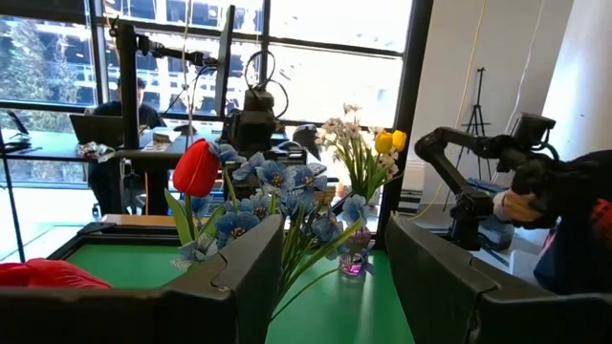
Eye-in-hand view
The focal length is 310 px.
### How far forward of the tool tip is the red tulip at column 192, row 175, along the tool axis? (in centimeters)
~14.0 centimeters.

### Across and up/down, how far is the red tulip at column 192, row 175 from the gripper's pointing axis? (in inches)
Left: 4.1 inches, down: 1.2 inches.

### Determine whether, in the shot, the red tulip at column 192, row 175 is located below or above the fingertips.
Above.

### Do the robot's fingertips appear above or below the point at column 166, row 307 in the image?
Above.

